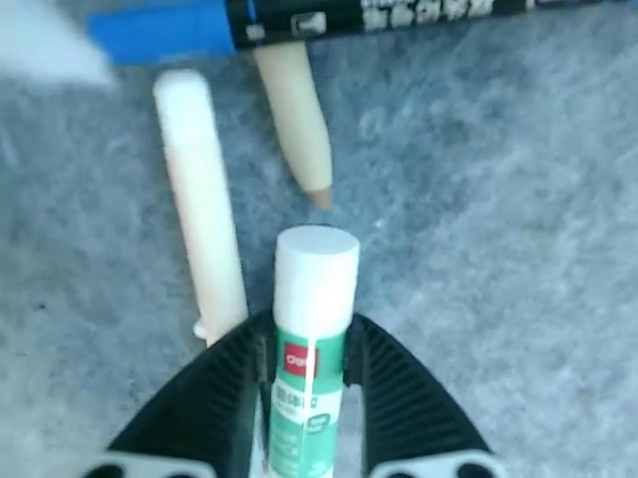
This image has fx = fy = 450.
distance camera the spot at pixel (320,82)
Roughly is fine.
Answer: around 10 cm
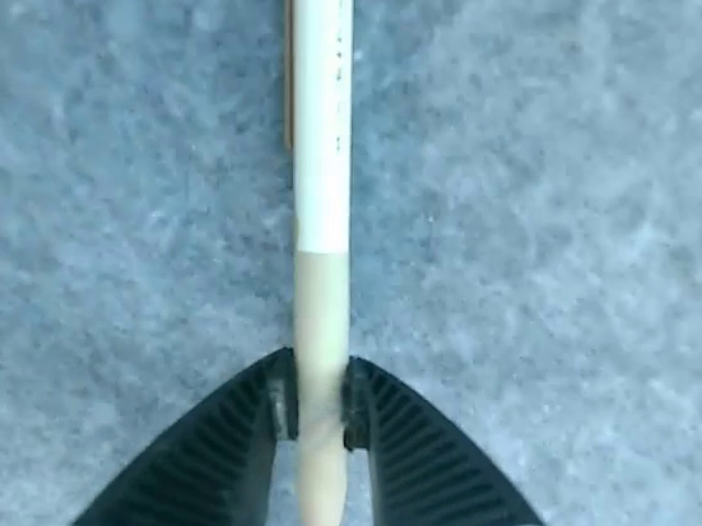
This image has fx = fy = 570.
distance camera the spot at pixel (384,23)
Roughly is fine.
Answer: around 11 cm
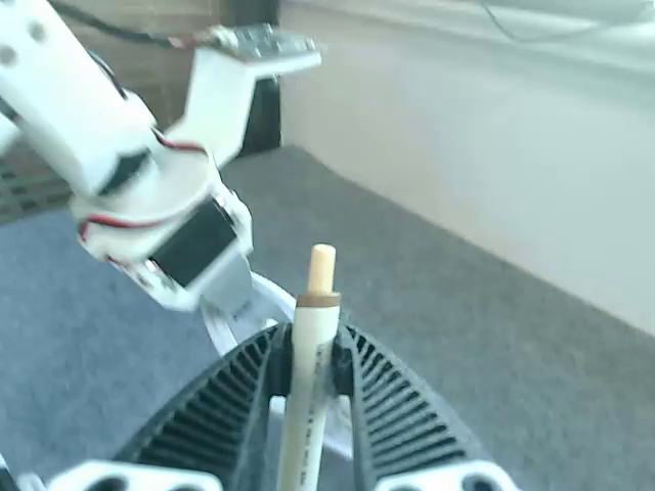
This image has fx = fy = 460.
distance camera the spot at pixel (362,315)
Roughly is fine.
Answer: around 49 cm
